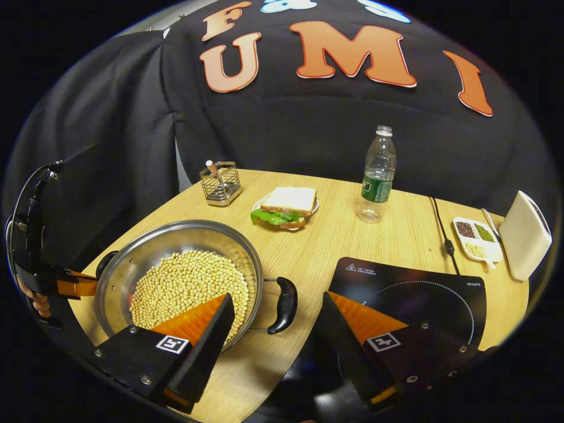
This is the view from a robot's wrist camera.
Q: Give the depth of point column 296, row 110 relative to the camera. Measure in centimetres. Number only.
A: 55.0
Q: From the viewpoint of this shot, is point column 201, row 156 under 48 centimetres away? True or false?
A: false
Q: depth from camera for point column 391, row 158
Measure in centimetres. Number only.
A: 30.3
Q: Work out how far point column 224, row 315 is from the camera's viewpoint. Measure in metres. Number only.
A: 0.108
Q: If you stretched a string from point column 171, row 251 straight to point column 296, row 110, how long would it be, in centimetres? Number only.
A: 58.7
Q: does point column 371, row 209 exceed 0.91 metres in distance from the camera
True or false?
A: false
